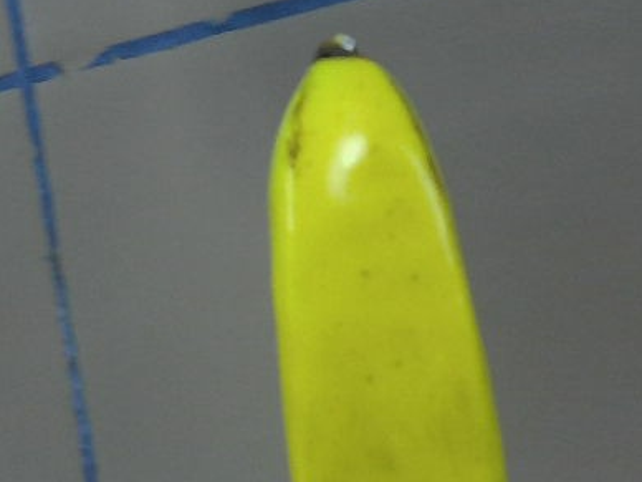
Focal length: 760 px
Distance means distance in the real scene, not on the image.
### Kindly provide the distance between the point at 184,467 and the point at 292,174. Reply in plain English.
A string stretched from the point at 184,467 to the point at 292,174 would measure 0.351m.

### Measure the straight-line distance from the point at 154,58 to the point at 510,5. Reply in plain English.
Straight-line distance, the point at 154,58 to the point at 510,5: 0.197m.

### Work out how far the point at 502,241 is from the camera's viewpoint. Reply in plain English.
The range from the camera to the point at 502,241 is 0.375m.

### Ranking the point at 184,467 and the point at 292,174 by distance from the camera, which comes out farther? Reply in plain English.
Between the point at 184,467 and the point at 292,174, the greater distance from the camera belongs to the point at 184,467.

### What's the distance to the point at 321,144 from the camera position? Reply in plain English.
The distance from the camera to the point at 321,144 is 0.127m.

